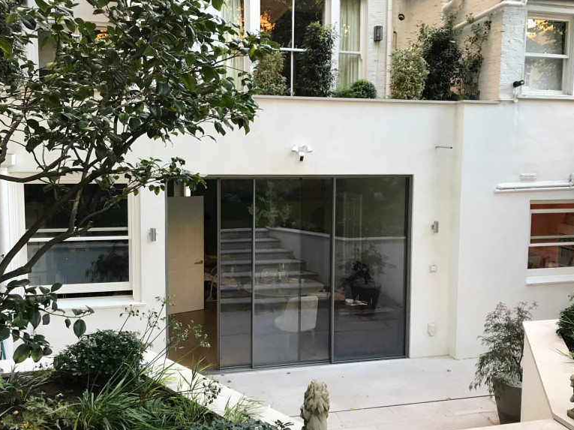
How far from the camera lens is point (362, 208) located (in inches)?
350

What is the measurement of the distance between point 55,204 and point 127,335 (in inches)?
96.3

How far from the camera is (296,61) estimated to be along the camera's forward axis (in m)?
9.82

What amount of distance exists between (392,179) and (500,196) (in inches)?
68.5

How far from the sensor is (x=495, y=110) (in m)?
8.87

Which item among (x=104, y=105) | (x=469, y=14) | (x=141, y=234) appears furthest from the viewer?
(x=469, y=14)

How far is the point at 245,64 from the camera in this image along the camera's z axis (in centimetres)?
975

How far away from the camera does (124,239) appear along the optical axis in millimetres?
8100

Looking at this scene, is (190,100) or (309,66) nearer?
(190,100)

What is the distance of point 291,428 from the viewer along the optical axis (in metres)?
4.85

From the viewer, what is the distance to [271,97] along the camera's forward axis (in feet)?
26.8

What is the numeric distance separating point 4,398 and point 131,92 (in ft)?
10.2

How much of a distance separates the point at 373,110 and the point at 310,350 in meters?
3.76

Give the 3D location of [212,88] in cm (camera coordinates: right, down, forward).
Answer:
(-41, -71, 327)

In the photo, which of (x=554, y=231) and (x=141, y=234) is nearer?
(x=141, y=234)

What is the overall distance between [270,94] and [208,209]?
6.50 feet

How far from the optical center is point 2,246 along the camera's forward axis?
7.45 meters

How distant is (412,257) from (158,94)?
685cm

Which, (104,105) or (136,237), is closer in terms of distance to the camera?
(104,105)

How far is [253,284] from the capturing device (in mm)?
8534

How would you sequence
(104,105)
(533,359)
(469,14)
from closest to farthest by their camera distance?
(104,105) < (533,359) < (469,14)

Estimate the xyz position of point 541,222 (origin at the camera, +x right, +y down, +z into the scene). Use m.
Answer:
(4.27, 0.13, 9.59)

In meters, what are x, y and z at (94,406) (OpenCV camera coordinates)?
(-1.50, 1.50, 4.60)
